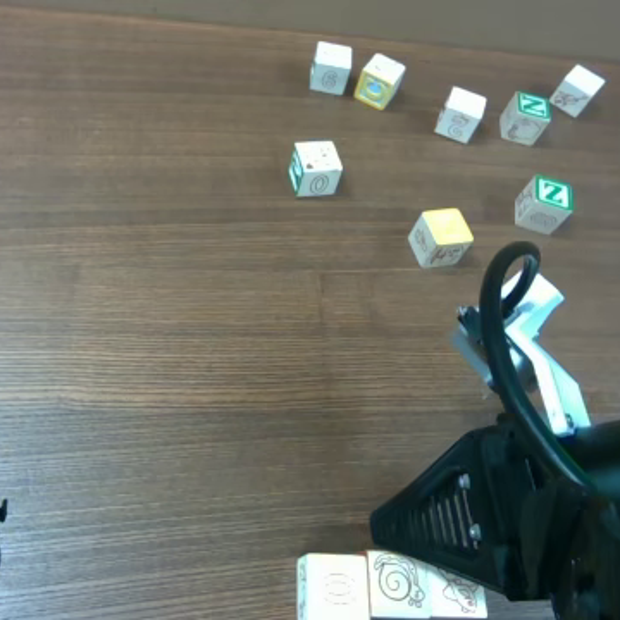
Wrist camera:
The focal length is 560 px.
### Is the gripper to the left of the oval-marked cube at pixel (545, 200) in the image? True or false?
true

### how far is the oval-marked cube at pixel (545, 200) in front of gripper along the direction its pointing
Something like 0.348 m.

